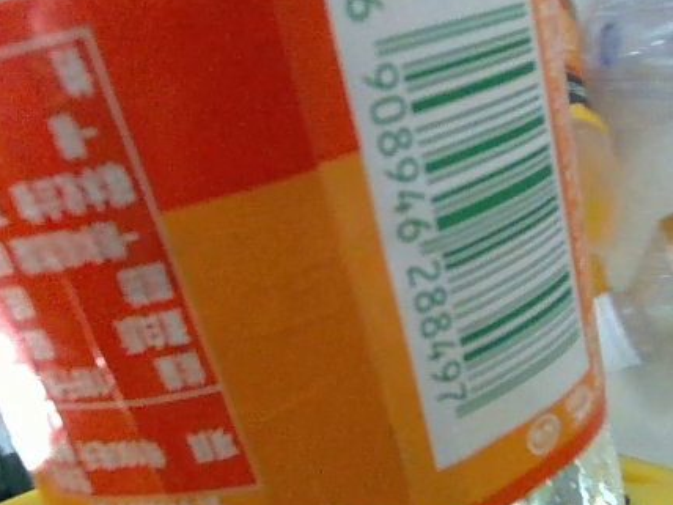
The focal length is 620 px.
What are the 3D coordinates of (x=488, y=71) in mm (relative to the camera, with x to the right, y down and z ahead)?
(14, -16, 55)

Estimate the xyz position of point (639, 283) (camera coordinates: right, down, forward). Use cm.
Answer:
(11.7, 1.2, 23.2)

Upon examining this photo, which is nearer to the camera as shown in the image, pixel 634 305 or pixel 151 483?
pixel 151 483

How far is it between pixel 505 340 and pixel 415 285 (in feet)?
0.038

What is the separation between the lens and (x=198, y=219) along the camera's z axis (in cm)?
5.0

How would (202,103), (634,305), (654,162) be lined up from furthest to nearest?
(654,162), (634,305), (202,103)

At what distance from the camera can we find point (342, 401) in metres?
0.055

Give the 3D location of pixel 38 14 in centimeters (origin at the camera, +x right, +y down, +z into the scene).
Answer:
(-2.2, -1.8, 4.6)

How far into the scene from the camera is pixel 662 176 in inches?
11.59

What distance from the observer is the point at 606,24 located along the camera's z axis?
30.1 cm

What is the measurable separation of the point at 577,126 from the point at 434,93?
0.824ft

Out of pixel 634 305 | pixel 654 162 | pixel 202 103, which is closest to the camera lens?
pixel 202 103

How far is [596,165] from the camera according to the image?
0.278 metres

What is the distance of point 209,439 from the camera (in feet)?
0.181

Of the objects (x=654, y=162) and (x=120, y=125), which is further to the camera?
(x=654, y=162)

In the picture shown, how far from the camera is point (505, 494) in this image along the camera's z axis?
0.060m

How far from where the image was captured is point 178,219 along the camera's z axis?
50mm

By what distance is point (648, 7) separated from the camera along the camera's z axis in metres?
0.281

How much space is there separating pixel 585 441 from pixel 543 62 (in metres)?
0.041

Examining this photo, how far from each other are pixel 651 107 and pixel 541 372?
30.6 cm

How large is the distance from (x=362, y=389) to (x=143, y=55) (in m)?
0.033

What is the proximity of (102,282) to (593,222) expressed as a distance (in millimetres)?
267

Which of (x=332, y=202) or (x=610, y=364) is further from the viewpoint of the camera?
(x=610, y=364)
